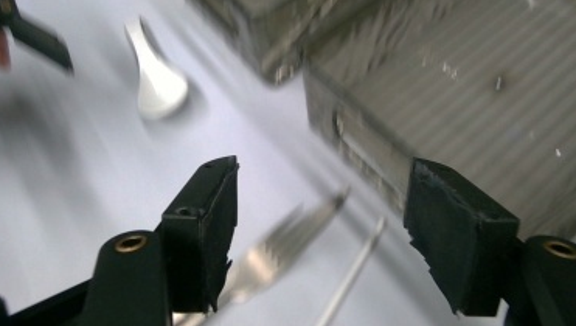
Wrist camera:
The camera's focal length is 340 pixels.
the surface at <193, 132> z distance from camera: 10.5 in
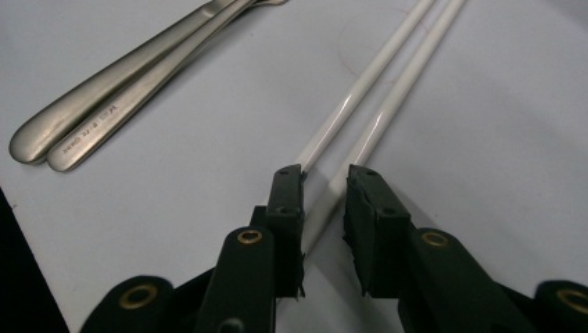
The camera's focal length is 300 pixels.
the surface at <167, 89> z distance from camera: 5.4 in
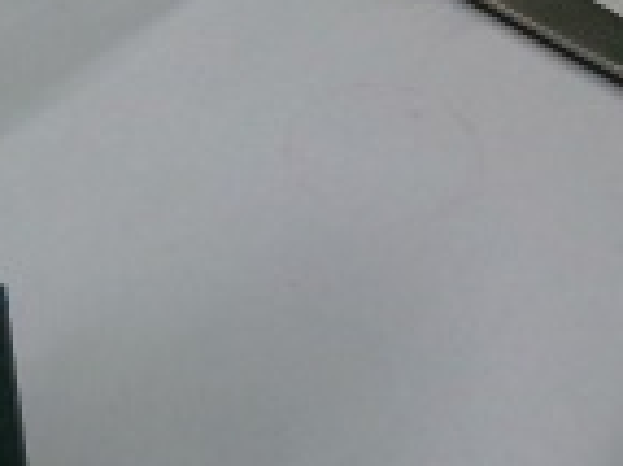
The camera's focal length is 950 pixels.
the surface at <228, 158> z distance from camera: 7.3 in
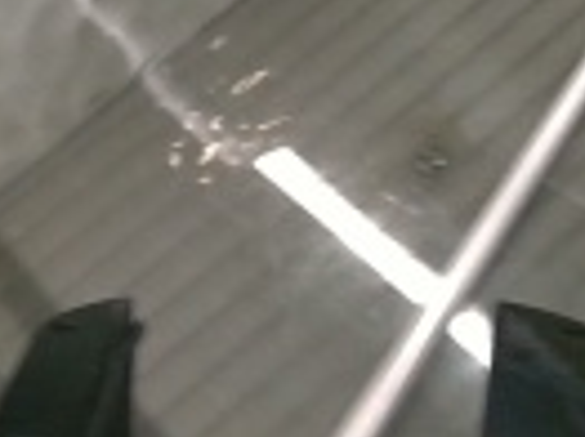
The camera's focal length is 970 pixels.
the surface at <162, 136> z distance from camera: 10.1 in
